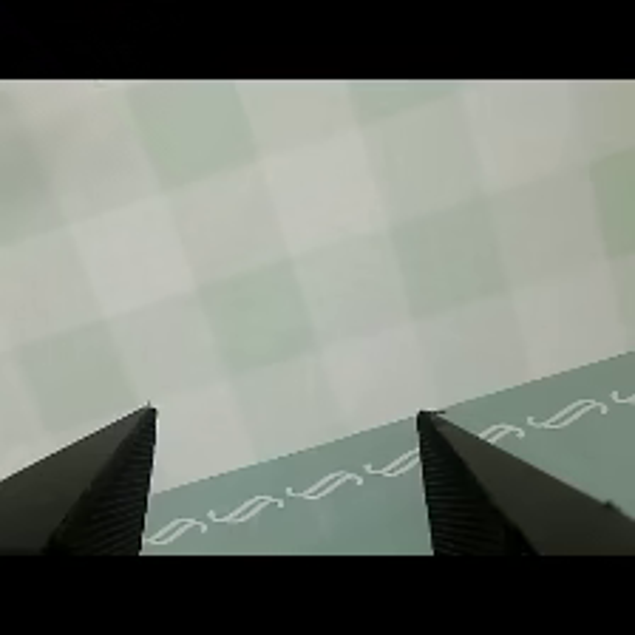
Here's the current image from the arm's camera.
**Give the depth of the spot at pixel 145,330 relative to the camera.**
about 0.266 meters

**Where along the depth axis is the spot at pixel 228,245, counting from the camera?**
about 0.258 meters

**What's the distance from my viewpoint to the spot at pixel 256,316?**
about 0.265 meters

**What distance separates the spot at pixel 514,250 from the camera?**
about 0.259 meters

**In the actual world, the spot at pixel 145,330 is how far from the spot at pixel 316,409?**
about 0.074 meters

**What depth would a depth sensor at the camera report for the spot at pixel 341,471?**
about 0.280 meters

